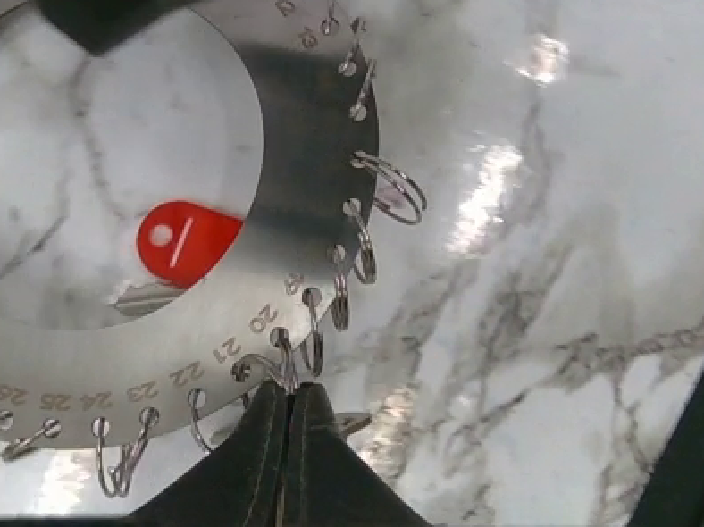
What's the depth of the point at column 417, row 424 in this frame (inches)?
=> about 8.0 in
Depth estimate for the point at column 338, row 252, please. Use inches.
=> about 7.6 in
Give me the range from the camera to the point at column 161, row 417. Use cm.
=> about 18.4 cm
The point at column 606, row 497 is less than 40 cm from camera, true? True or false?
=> true
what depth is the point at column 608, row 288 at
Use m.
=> about 0.208 m
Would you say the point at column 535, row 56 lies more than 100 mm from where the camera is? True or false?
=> true
